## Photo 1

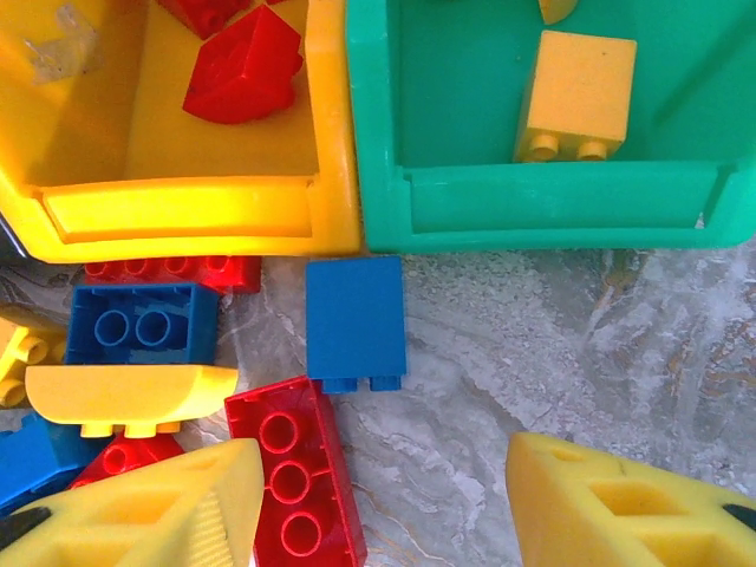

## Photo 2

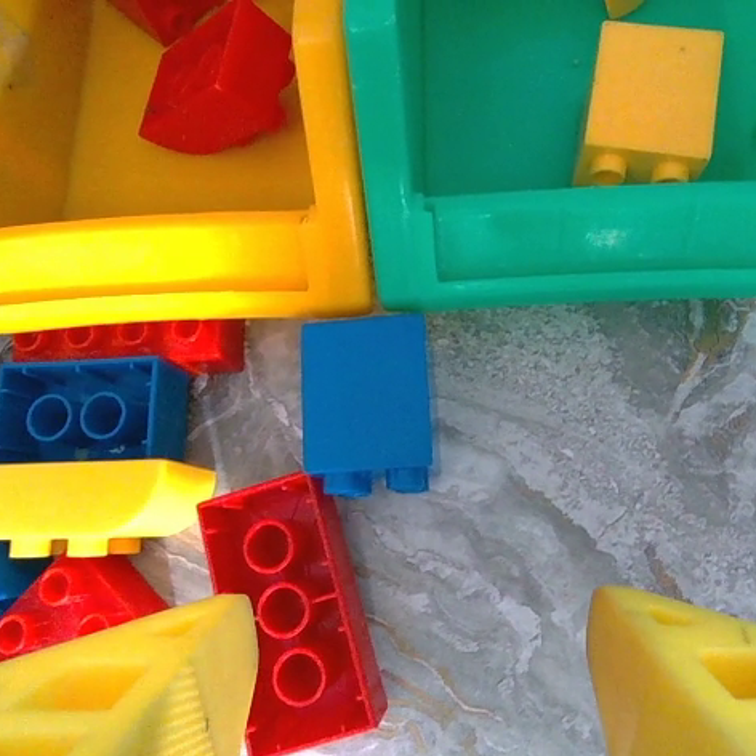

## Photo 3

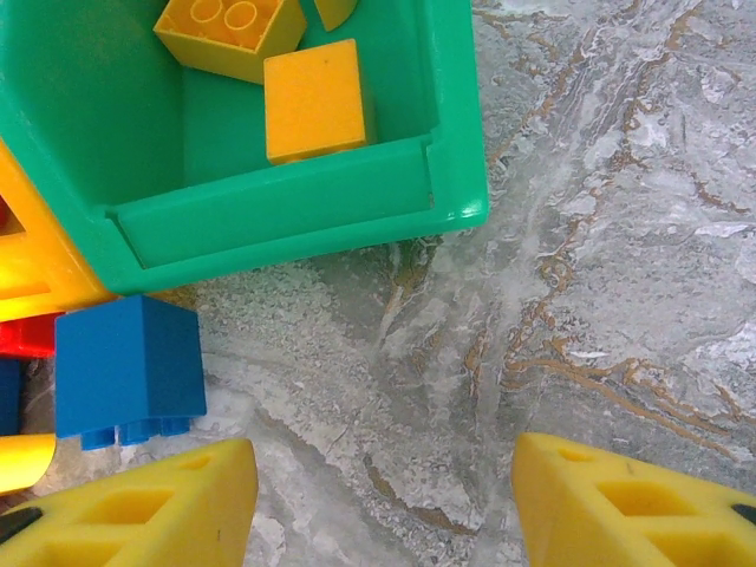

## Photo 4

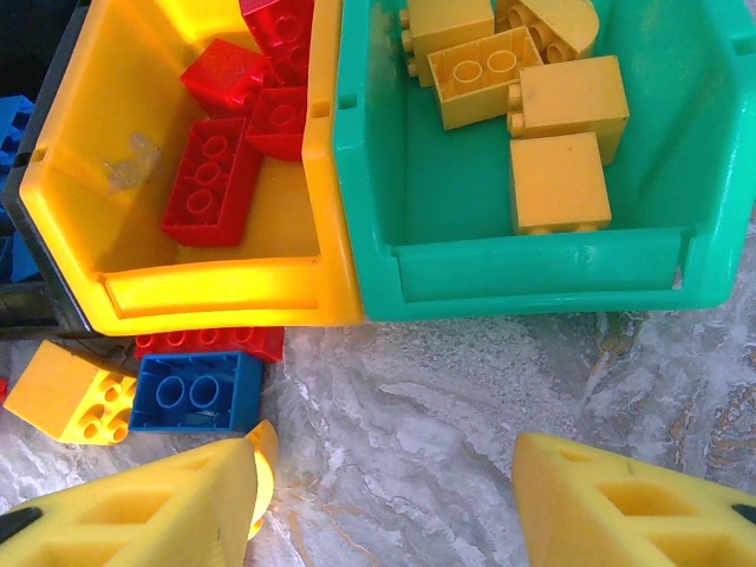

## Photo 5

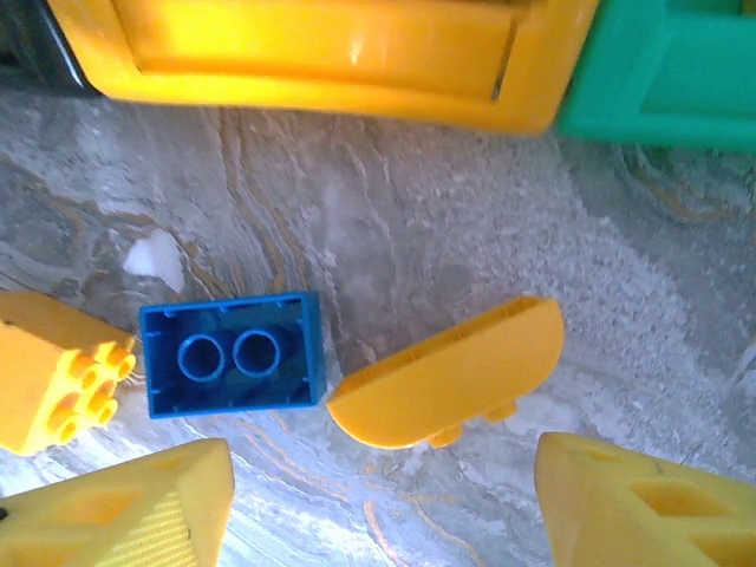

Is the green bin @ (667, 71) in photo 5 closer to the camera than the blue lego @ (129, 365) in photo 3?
Yes

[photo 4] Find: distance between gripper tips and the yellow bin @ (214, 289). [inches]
Approximately 4 inches

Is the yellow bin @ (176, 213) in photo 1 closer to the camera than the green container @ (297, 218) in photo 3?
No

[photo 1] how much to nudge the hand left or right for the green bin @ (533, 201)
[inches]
Right by 2 inches

